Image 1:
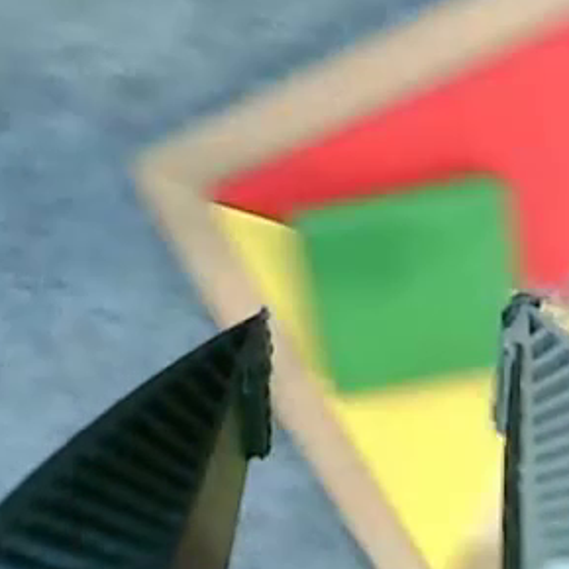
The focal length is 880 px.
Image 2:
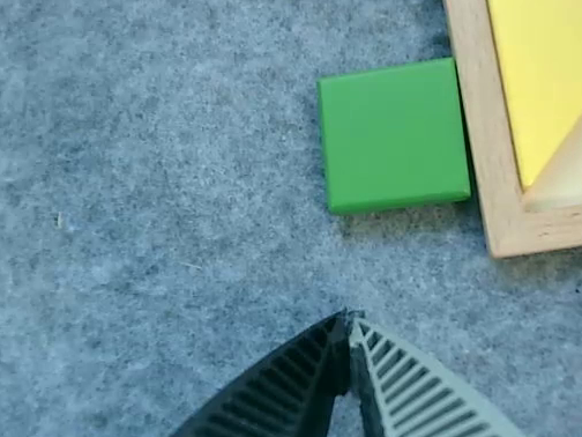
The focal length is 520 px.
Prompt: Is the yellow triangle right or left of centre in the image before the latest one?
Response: right

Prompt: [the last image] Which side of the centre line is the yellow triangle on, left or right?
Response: right

